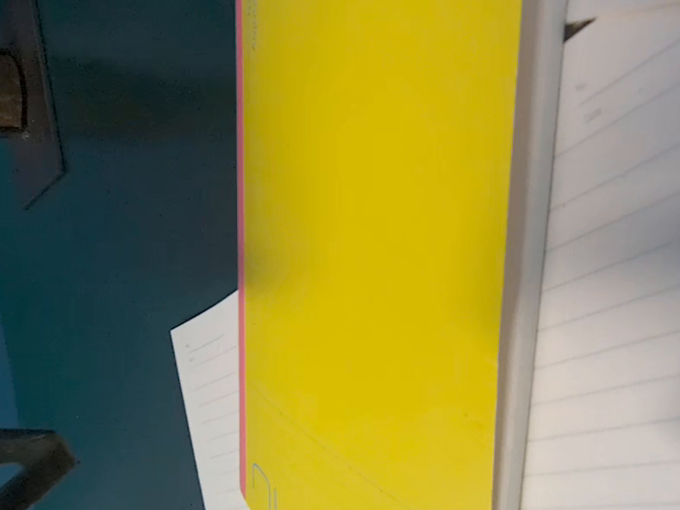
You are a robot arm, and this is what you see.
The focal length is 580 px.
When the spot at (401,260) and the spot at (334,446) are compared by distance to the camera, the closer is the spot at (401,260).
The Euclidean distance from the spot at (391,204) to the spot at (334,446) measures 81 mm.
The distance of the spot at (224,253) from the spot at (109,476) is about 266 mm.
